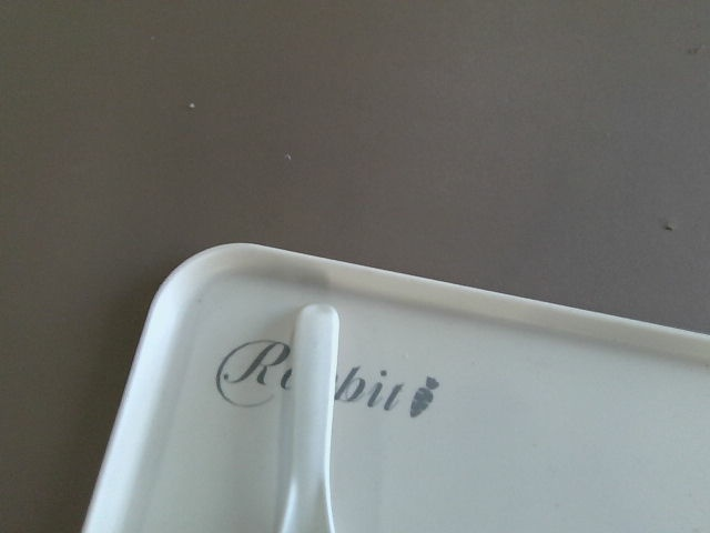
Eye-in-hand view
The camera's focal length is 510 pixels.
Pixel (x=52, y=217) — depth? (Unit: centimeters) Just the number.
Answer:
20.0
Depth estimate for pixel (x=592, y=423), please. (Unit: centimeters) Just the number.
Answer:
18.2
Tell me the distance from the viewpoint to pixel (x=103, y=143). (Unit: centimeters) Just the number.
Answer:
20.9
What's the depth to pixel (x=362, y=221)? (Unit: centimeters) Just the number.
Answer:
20.2
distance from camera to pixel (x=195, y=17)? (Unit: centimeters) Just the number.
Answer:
22.5
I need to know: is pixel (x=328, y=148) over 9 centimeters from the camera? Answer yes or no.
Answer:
Yes.
